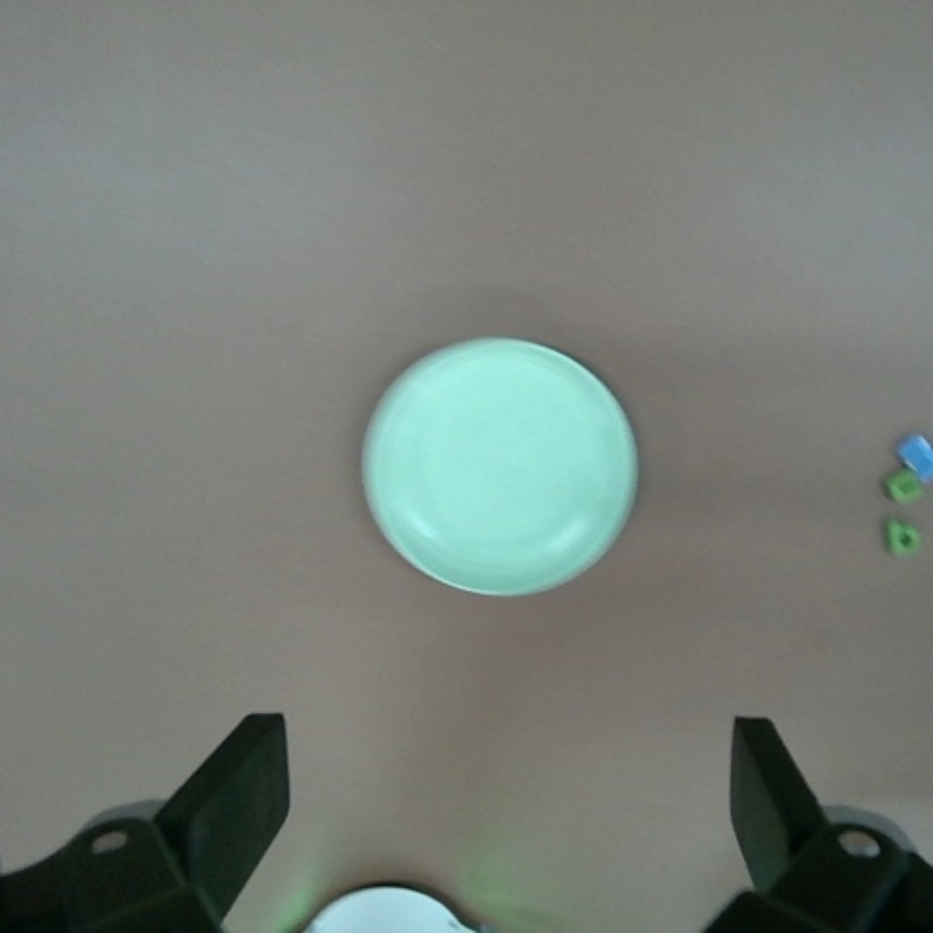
**Question:** Please estimate the fingertips' distance from the green plate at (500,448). Use centimetres. A rough figure will do.
**Answer:** 43 centimetres

